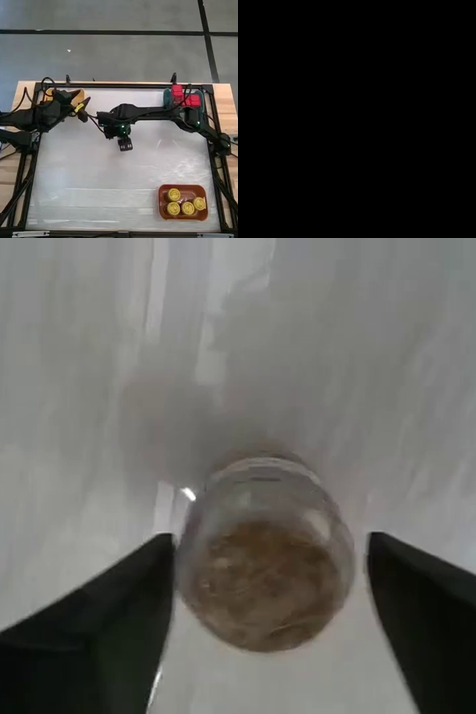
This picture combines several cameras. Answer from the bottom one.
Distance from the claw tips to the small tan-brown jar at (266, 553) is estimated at 1.6 centimetres.
